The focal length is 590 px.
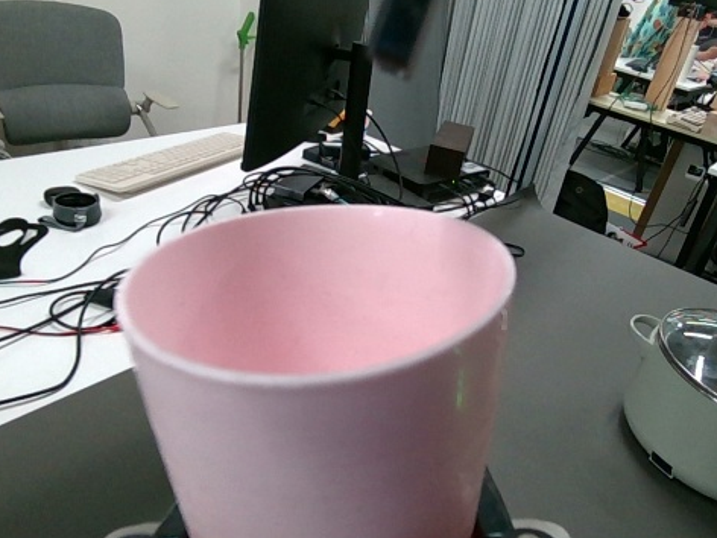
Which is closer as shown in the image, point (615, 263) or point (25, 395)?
point (25, 395)

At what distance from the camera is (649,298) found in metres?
1.07

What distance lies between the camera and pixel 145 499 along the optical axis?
0.57m

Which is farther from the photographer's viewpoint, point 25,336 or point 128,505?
point 25,336

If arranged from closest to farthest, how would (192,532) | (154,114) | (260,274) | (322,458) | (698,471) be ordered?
1. (322,458)
2. (192,532)
3. (260,274)
4. (698,471)
5. (154,114)

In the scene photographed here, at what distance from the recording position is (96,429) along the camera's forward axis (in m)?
0.64

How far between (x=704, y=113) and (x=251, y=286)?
9.376ft

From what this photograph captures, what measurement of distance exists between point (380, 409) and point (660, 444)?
720 mm

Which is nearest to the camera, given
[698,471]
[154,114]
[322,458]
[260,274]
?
[322,458]

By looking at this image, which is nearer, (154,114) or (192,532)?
(192,532)

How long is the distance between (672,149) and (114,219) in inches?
98.16

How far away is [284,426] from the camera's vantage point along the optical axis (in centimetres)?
7.9

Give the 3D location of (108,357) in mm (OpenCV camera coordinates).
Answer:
(-312, 112, 744)

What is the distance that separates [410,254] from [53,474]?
584 millimetres

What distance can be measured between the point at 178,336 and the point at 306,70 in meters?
0.96

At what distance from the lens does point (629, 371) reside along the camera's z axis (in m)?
0.86

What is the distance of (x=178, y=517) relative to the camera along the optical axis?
12.8 cm

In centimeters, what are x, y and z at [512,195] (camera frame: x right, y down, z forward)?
(36.3, -17.3, 137.6)

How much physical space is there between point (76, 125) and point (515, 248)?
4.986 feet

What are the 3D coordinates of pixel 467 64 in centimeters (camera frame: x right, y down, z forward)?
(47.2, -88.5, 256.3)

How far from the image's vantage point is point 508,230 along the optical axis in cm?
123.8

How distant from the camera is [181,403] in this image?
0.270ft

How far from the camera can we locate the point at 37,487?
566 millimetres
